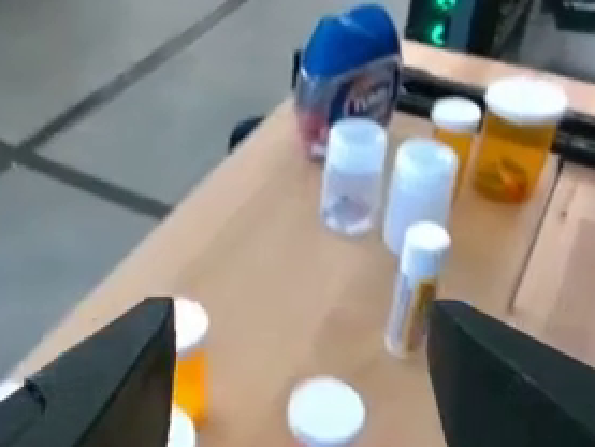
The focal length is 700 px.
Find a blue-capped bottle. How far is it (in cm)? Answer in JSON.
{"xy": [349, 59], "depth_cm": 42.0}
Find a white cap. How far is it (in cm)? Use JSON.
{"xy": [325, 413], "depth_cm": 23.8}
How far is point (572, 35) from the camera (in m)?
2.700
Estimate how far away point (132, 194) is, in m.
2.096
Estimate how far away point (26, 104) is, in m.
2.517
